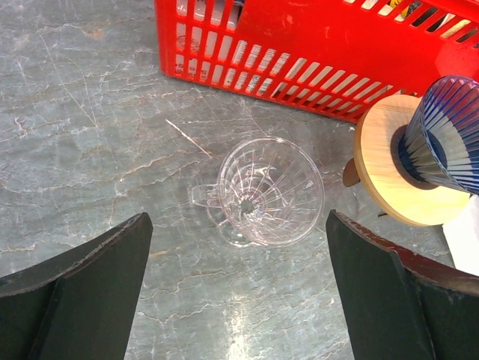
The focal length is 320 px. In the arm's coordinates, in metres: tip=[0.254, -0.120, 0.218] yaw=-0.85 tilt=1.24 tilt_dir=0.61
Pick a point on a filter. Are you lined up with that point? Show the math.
Filter: at (459, 142)
Where the gripper would land if lowered straight down: (181, 263)
Gap right in the image ≈ 0.213 m
Gap up in the image ≈ 0.092 m
Image right, in the arm's axes = (cos(yaw), sin(yaw)) = (cos(-0.85), sin(-0.85)) = (0.660, -0.751)
Image up, in the arm's axes = (-sin(yaw), cos(yaw)) = (0.751, 0.660)
Move = gap right × image right + gap up × image up = 0.213 × (0.660, -0.751) + 0.092 × (0.751, 0.660) = (0.210, -0.099) m
New position = tip + move = (0.254, -0.120) + (0.210, -0.099) = (0.464, -0.219) m
Distance to move = √(0.210² + (-0.099)²) = 0.232 m
Lined up (within 0.02 m)? 0.232 ≥ 0.02, so no
